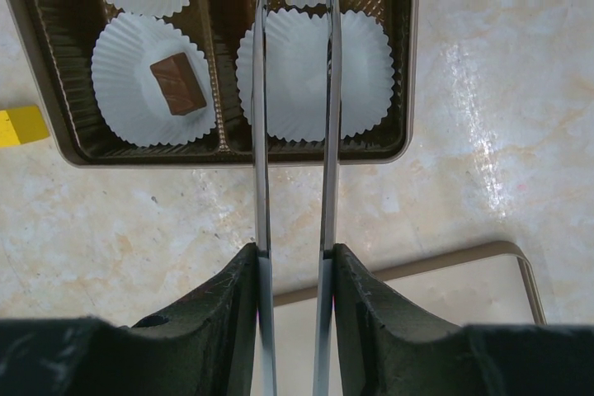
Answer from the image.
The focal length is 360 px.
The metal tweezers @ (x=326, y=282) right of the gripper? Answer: Yes.
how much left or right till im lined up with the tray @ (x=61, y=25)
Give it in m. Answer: Left by 0.136 metres.
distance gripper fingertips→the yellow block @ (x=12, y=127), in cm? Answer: 23.9 centimetres.
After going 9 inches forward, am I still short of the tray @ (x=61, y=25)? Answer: No.
